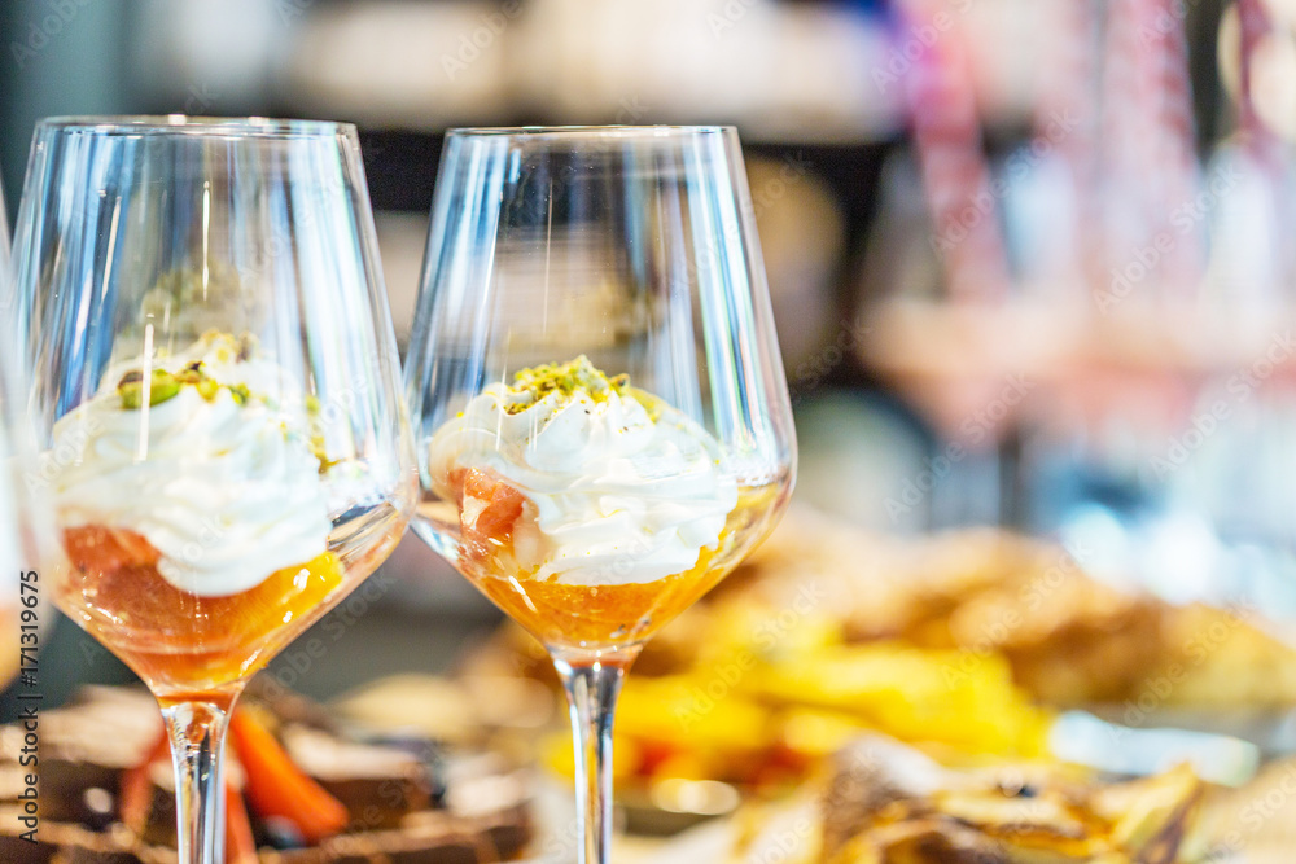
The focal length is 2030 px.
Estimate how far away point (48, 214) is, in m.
0.411
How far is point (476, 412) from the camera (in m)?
0.442
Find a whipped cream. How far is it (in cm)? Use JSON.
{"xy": [595, 481], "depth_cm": 42.5}
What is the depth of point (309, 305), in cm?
41.5
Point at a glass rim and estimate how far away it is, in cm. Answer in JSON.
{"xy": [192, 125], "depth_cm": 40.7}
